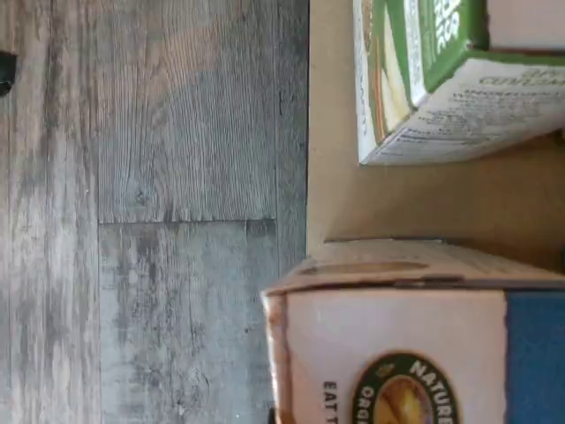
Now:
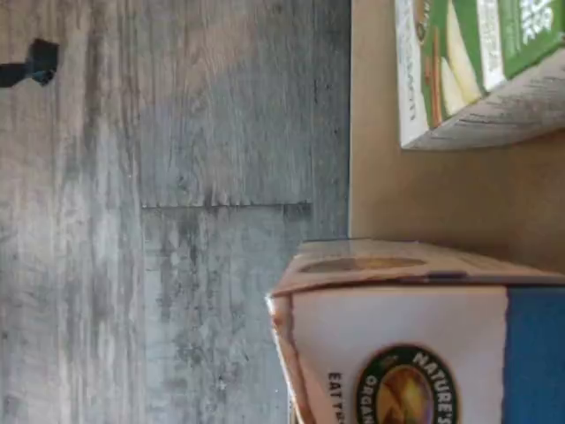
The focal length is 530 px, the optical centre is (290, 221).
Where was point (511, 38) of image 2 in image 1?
[428, 47]
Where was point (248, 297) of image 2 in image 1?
[209, 317]
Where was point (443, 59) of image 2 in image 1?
[382, 71]
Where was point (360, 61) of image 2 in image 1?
[318, 73]
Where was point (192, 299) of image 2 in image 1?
[150, 320]
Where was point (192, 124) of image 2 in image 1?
[153, 136]
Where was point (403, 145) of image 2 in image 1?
[360, 160]
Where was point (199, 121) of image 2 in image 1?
[160, 133]
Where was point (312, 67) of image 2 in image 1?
[276, 79]
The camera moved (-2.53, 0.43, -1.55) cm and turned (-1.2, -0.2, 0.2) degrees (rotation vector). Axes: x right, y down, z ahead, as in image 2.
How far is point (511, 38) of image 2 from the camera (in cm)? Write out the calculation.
Same point in image 1: (428, 47)
Lens distortion: small
With the camera's turn undone = (428, 47) rotated by (1.2, 0.2, -0.2) degrees = (430, 34)
Parallax in x = 430 - 511 = -81 px
Pixels from centre = 430 - 290 = 140 px
Depth = (focal length × move right - pixels from centre × move ahead) / parallax = (530 × (-2.53) - 140 × (-1.55)) / (-81) = (-1340.9 - (-217)) / (-81) = -1123.9 / (-81) = 13.9 cm
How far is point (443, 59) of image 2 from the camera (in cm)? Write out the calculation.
Same point in image 1: (382, 71)
Lens distortion: small
With the camera's turn undone = (382, 71) rotated by (1.2, 0.2, -0.2) degrees = (384, 59)
Parallax in x = 384 - 443 = -59 px
Pixels from centre = 384 - 290 = 94 px
Depth = (focal length × move right - pixels from centre × move ahead) / parallax = (530 × (-2.53) - 94 × (-1.55)) / (-59) = (-1340.9 - (-145.7)) / (-59) = -1195.2 / (-59) = 20.3 cm
